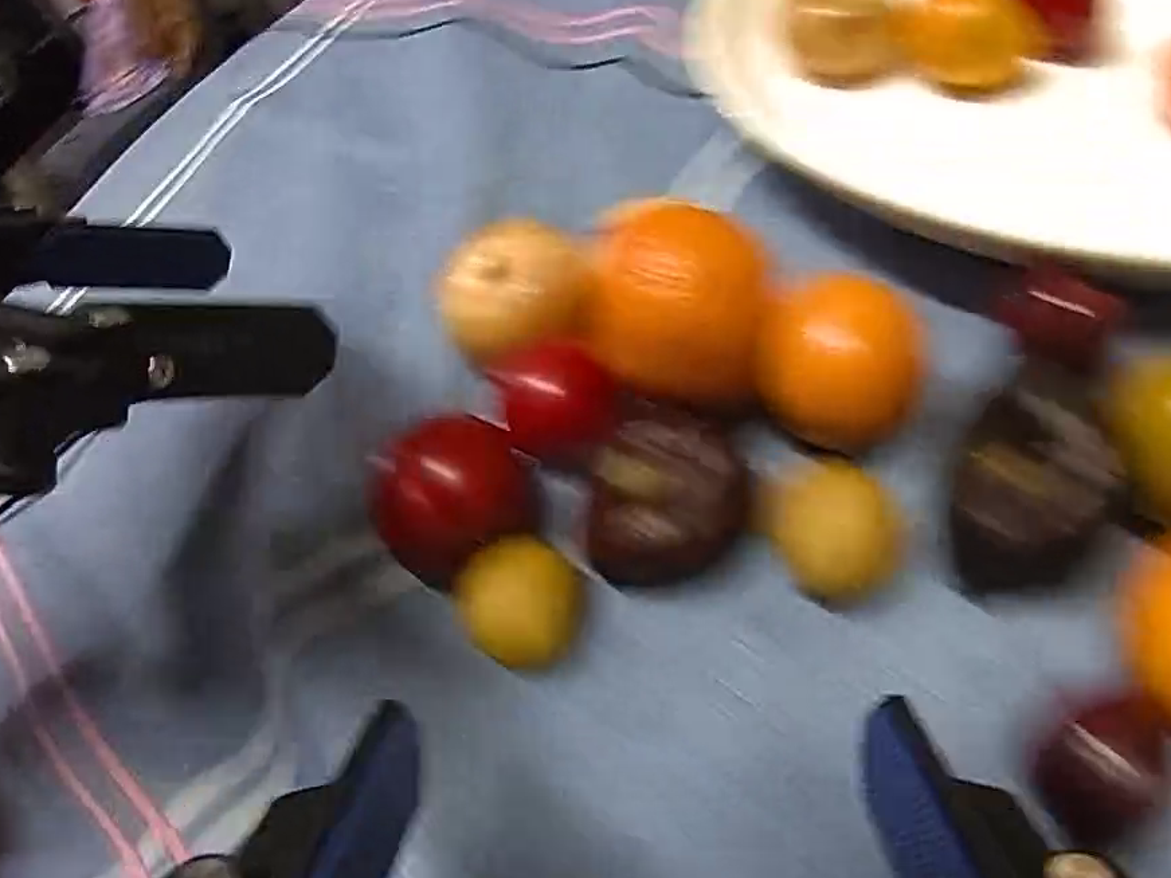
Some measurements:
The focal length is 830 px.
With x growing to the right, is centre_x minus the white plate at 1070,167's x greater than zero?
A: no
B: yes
A
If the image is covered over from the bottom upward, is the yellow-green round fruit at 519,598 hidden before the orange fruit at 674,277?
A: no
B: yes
B
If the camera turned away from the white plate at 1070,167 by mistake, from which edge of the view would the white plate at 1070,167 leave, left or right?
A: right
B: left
A
